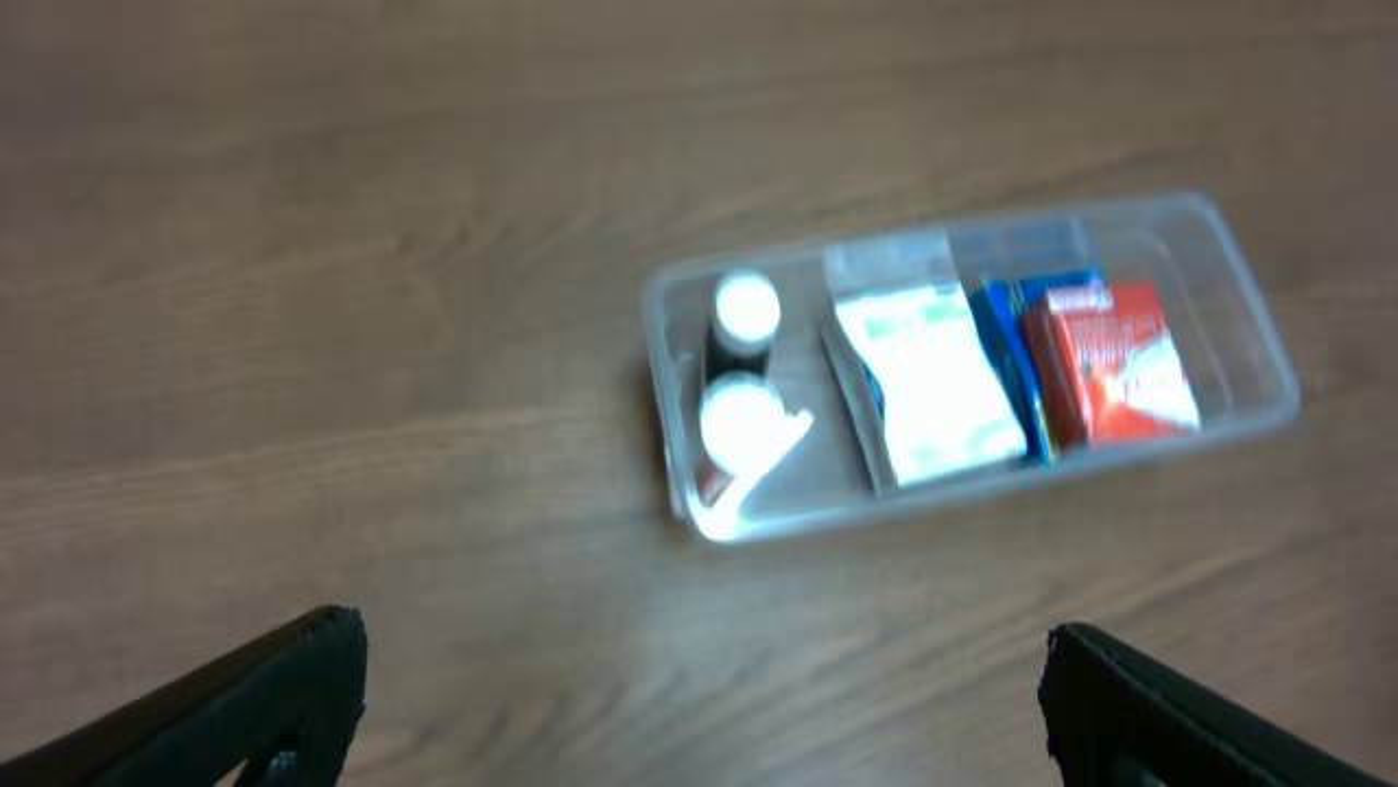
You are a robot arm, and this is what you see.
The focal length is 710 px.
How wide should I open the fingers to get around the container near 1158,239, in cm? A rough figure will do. 14 cm
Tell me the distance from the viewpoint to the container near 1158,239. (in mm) 399 mm
